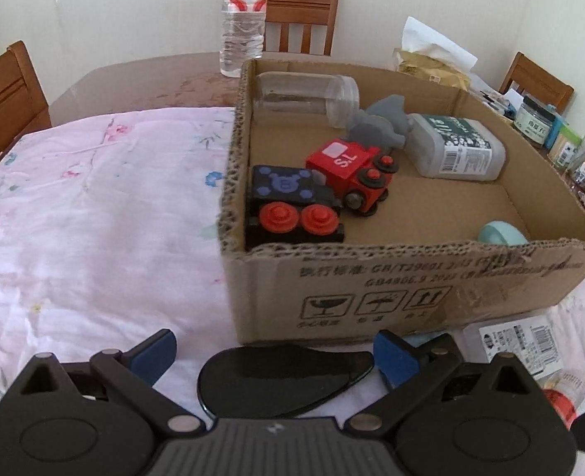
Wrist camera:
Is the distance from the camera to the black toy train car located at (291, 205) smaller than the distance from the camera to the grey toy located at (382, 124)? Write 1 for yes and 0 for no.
1

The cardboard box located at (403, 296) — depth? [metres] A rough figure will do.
0.12 metres.

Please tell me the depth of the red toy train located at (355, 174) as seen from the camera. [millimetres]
187 millimetres.

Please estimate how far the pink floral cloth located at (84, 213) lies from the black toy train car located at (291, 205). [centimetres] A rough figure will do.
16 centimetres.

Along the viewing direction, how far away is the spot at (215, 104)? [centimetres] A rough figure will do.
34 centimetres.

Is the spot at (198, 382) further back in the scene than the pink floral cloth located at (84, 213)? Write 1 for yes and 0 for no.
0

